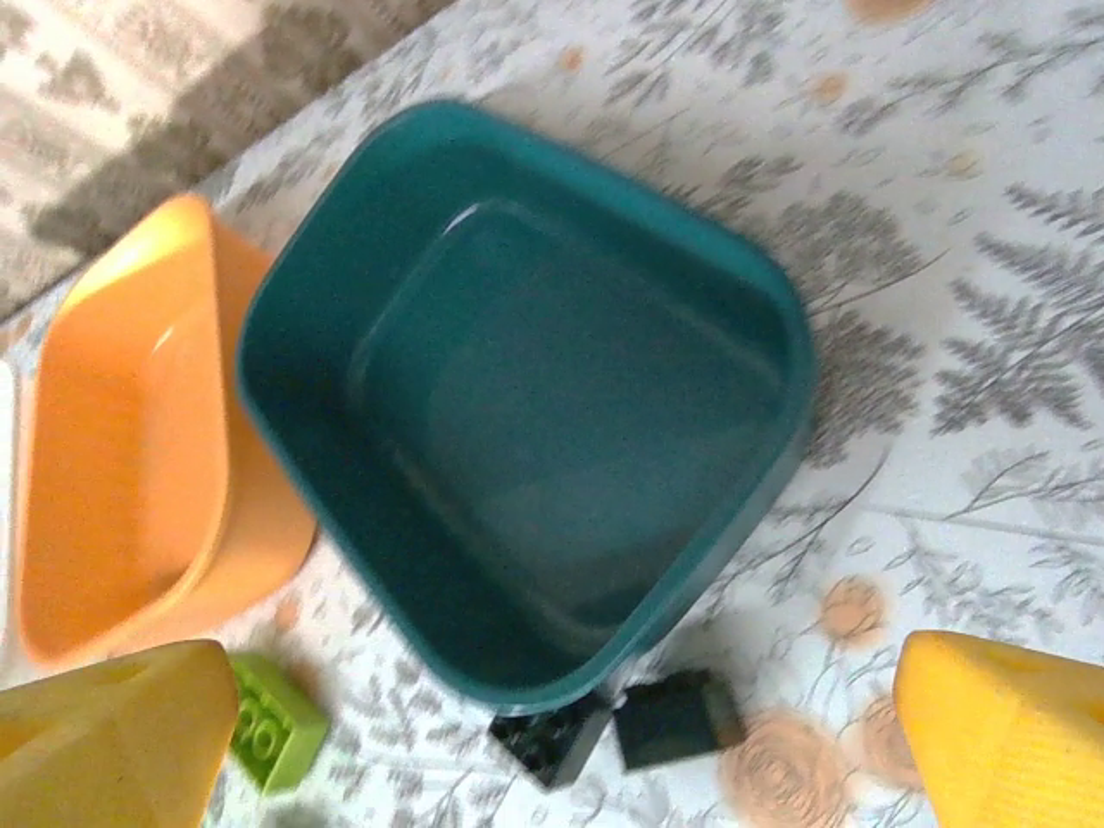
The estimated width of the dark teal plastic tray seen at 523,375 is 0.160 metres.
In this photo, of the dark teal plastic tray seen at 523,375 and the shallow orange plastic tray seen at 166,521, the one closer to the camera is the dark teal plastic tray.
